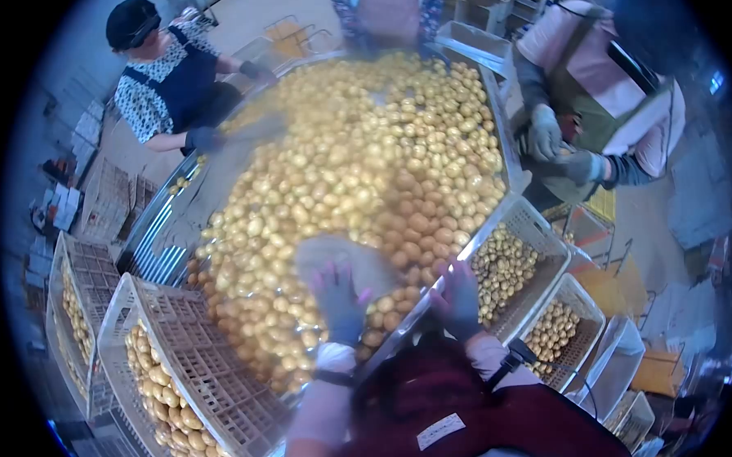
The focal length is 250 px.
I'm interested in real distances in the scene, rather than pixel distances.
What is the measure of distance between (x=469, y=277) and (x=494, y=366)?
0.190 metres

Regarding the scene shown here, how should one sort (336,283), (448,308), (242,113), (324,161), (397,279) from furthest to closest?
(242,113) → (324,161) → (397,279) → (336,283) → (448,308)

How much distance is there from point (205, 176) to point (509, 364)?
101.8 cm

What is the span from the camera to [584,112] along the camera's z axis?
0.373m

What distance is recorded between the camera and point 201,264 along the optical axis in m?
0.675

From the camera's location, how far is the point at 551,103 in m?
0.436

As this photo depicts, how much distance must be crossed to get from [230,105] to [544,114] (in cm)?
100.8

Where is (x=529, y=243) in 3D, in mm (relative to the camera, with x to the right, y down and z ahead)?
(712, 64, 924)

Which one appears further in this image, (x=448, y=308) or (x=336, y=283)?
(x=336, y=283)

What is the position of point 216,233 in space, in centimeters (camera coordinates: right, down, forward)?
(-43.0, 1.3, 63.0)

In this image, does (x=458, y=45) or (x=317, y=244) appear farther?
(x=458, y=45)

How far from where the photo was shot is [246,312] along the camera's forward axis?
575 millimetres

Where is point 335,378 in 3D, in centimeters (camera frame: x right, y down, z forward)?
(-6.0, 27.9, 40.6)

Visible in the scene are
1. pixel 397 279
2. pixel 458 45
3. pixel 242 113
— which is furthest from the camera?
pixel 458 45

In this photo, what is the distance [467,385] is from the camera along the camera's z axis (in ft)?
1.425

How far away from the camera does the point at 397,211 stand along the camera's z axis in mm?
604

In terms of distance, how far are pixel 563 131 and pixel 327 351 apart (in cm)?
72.9

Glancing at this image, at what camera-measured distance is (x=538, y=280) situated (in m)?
0.824

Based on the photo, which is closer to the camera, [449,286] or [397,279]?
[449,286]

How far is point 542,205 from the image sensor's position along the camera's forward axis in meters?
0.838

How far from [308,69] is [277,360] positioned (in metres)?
0.998

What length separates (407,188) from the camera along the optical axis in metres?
0.620

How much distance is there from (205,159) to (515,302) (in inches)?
52.09
